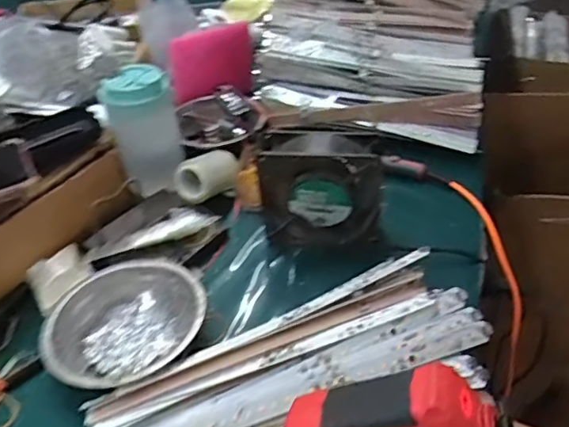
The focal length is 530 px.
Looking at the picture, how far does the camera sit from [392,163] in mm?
638

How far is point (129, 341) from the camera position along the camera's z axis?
0.48m

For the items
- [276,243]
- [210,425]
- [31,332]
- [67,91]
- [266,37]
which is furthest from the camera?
[266,37]

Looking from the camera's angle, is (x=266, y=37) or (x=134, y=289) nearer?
(x=134, y=289)

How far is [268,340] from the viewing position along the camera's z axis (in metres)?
0.44

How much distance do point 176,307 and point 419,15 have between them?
0.51 metres

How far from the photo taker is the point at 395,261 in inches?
19.46

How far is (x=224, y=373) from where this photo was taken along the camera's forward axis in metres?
0.43

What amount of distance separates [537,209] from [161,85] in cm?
66.1

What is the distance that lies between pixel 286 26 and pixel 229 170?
0.871ft

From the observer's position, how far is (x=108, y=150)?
0.58 metres

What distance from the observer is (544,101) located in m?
1.12

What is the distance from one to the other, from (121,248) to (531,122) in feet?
3.24

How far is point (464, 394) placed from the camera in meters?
0.23

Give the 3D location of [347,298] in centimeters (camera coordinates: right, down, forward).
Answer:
(5.5, 7.3, 46.3)

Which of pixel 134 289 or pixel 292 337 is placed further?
pixel 134 289

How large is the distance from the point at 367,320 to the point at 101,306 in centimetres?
24.6

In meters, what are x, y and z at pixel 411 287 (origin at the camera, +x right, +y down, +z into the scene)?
(0.113, 0.067, 0.474)

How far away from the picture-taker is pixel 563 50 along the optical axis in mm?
1623

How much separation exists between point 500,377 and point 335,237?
1.186ft

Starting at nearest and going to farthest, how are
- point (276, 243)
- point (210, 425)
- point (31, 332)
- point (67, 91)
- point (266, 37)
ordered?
point (210, 425) < point (31, 332) < point (276, 243) < point (67, 91) < point (266, 37)

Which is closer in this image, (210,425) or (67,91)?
(210,425)

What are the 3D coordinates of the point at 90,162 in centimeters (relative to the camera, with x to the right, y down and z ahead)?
(-19.8, -5.2, 56.1)
